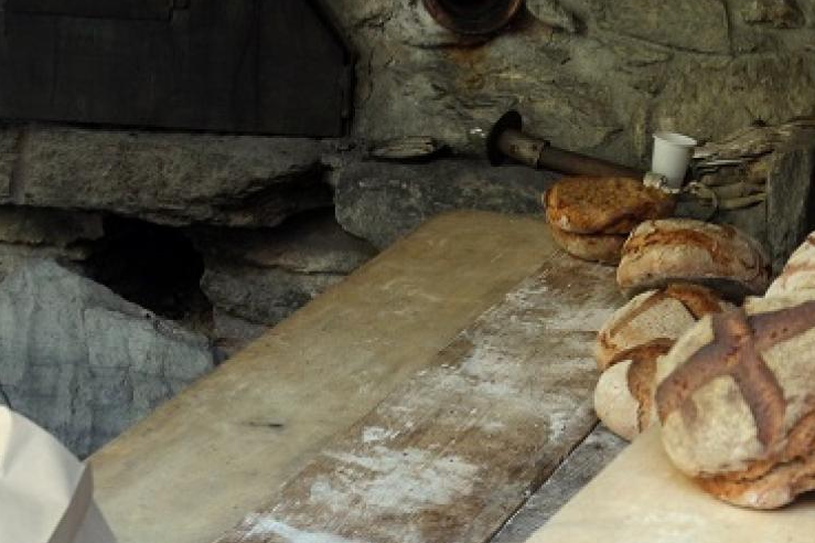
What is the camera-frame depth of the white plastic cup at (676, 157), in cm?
362.7
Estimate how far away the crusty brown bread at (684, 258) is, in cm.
270.7
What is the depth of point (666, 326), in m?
2.529
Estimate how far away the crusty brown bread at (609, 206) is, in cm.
311.5
